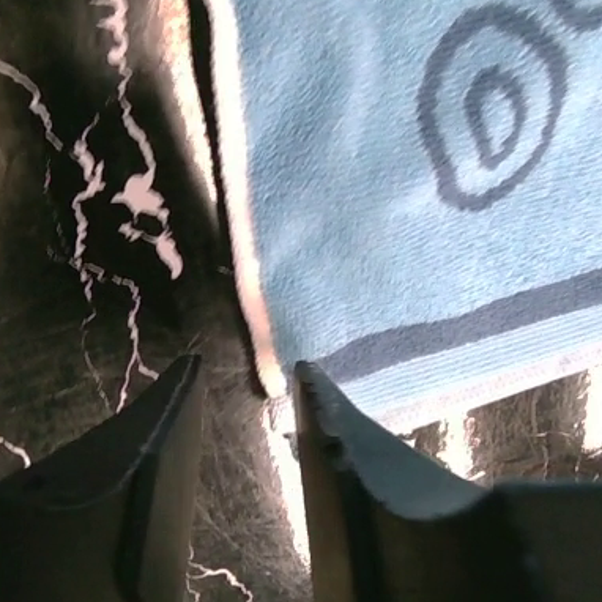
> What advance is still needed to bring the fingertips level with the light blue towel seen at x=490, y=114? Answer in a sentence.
The approach-axis offset between the TCP and the light blue towel seen at x=490, y=114 is 1.7 in.
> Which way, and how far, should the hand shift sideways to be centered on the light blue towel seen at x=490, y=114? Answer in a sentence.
Centering the tool tip on the light blue towel seen at x=490, y=114 calls for a sideways translation of 2.2 in right.
